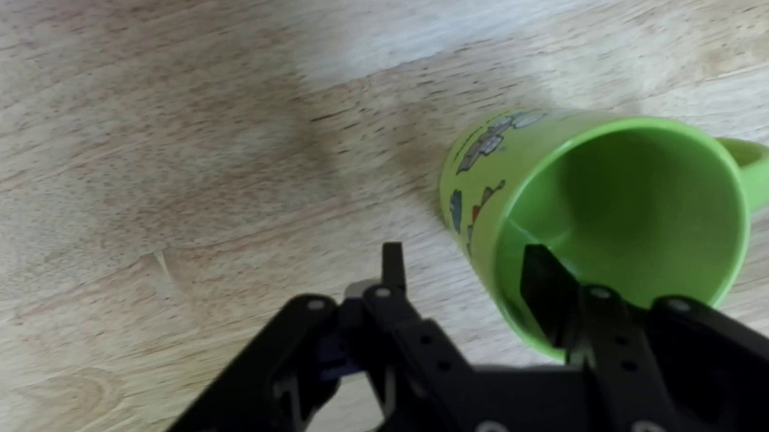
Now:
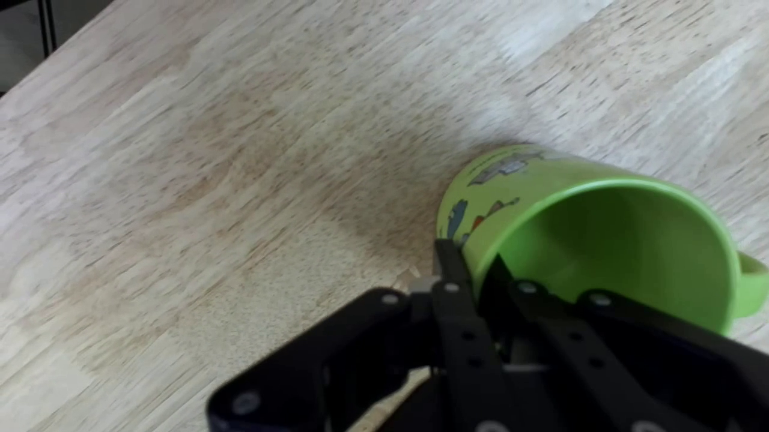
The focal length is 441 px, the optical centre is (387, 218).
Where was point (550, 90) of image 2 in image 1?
[336, 124]
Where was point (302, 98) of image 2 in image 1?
[69, 41]
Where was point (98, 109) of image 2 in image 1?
out of view
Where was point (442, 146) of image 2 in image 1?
[214, 142]
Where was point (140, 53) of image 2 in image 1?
out of view
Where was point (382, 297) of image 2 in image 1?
on the gripper
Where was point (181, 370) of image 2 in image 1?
out of view
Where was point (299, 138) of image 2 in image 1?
[58, 82]
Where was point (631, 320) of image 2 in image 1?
on the gripper
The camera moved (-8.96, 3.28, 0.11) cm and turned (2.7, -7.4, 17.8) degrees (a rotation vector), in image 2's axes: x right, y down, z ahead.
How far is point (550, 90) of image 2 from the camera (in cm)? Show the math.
Match in image 1: (336, 124)
Lens distortion: small
With the camera's turn undone = (336, 124) rotated by (-2.7, 7.4, -17.8) degrees = (370, 157)
Disparity in x = 370 - 550 = -180 px
Pixels from centre = 370 - 387 = -17 px
Depth = (focal length * move right - pixels from centre * move ahead) / disparity = (441 * (-8.96) - (-17) * 0.11) / (-180) = (-3951.36 - (-1.87)) / (-180) = -3949.49 / (-180) = 21.9 cm
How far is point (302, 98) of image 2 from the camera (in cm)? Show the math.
Match in image 1: (69, 41)
Lens distortion: small
With the camera's turn undone = (69, 41) rotated by (-2.7, 7.4, -17.8) degrees = (120, 165)
Disparity in x = 120 - 302 = -182 px
Pixels from centre = 120 - 387 = -267 px
Depth = (focal length * move right - pixels from centre * move ahead) / disparity = (441 * (-8.96) - (-267) * 0.11) / (-182) = (-3951.36 - (-29.37)) / (-182) = -3921.99 / (-182) = 21.5 cm
